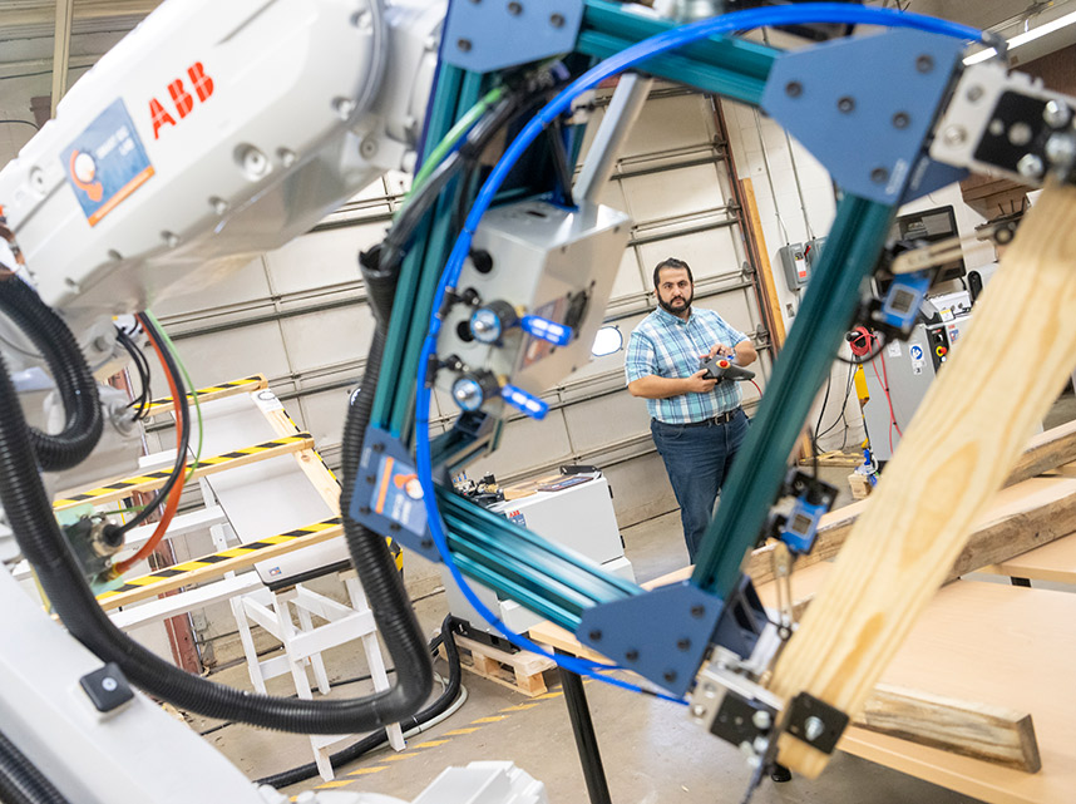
Prompt: what is distance of the red cable seen at column 179, row 482 to the camera
Answer in a sentence.
Response: The camera is 2.60 meters from the red cable seen at column 179, row 482.

Prompt: what is distance of point column 1039, row 300 to the camera
Answer in a sentence.
Response: The camera is 1.84 meters from point column 1039, row 300.

Prompt: what is distance of point column 410, row 281 to the camera
Answer in a sentence.
Response: The camera is 2.16 meters from point column 410, row 281.

Prompt: what is distance of point column 70, row 270 to the camera
Answer in a sentence.
Response: The camera is 2.28 meters from point column 70, row 270.

Prompt: what is distance of point column 722, row 532 to the camera
Answer in a sentence.
Response: The camera is 2.01 meters from point column 722, row 532.

Prompt: Measure how far point column 1039, row 300 and the red cable seen at column 179, row 482 are from each other. Tell me briefly.
Response: 1.64 meters or so.

Prompt: What's the length of the vector from point column 70, row 270 to point column 722, row 532? Tell me briefly.
Response: About 1.21 meters, straight-line.

